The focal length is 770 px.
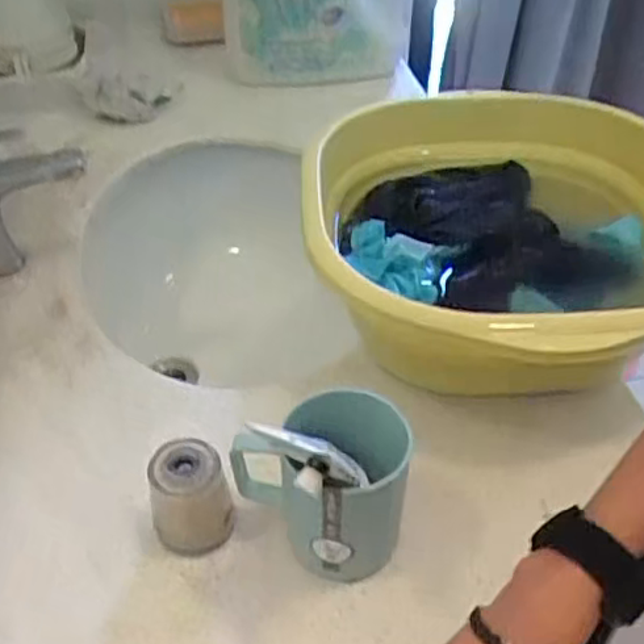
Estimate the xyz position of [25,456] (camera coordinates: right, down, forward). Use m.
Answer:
(-0.234, 0.107, 0.605)

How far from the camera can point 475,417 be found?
622 millimetres

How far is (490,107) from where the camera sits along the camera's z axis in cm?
74.4

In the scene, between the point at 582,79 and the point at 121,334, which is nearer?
the point at 121,334

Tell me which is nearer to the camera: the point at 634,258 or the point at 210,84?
the point at 634,258

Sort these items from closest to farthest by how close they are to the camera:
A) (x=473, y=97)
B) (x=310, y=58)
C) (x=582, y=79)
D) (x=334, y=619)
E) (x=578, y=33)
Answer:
(x=334, y=619), (x=473, y=97), (x=310, y=58), (x=578, y=33), (x=582, y=79)

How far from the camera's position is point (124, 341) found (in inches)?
35.59

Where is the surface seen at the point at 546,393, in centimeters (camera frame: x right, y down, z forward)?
(17.7, 5.7, 61.5)

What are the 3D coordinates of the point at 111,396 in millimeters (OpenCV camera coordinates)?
(-175, 62, 638)

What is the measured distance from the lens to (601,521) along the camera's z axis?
14.42 inches

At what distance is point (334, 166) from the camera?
728 millimetres

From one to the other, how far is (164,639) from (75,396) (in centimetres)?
23.9

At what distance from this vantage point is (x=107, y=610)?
1.615 feet

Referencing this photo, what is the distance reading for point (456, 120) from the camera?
741 millimetres

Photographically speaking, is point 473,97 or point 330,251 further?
point 473,97

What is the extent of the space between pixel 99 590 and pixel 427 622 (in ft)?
0.710

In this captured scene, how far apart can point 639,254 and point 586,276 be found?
0.183 feet

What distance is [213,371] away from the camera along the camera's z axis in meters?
0.948

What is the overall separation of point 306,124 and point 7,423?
657mm

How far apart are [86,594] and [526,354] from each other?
0.332 meters

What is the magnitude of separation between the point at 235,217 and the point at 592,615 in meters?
0.659

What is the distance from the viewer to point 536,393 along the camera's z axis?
24.19 inches

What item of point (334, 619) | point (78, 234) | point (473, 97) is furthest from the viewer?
point (78, 234)
